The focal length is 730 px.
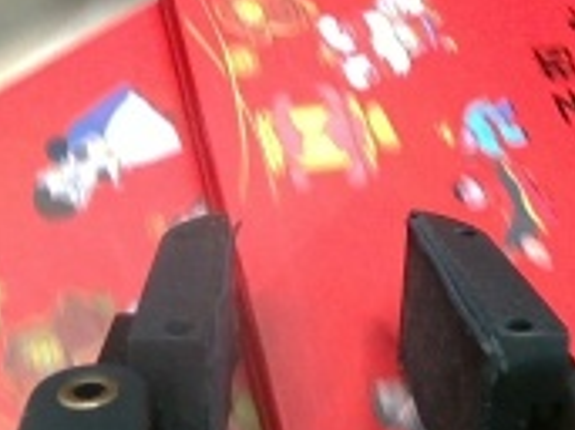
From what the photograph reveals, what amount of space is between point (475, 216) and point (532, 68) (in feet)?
0.14

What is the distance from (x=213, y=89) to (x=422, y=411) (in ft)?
0.20

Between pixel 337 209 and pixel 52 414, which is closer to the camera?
pixel 52 414

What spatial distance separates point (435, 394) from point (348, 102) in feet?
0.18

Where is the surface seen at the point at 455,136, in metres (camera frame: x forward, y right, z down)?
(0.123, 0.028, -0.013)

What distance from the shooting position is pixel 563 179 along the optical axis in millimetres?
122

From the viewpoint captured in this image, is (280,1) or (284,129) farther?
(280,1)

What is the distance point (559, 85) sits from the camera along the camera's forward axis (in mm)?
139

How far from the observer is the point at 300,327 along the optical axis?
3.73 inches

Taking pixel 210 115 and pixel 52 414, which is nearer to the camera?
pixel 52 414

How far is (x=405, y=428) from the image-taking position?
91mm

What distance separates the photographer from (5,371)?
4.11 inches

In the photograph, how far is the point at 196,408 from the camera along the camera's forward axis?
0.236 ft

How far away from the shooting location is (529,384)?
71mm

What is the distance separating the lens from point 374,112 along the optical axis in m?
0.12

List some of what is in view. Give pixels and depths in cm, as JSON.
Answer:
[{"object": "top red book", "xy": [546, 159], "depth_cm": 12.4}]

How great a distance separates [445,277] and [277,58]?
5.8 centimetres

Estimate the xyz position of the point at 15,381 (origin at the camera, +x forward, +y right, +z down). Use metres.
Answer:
(0.100, -0.038, 0.024)
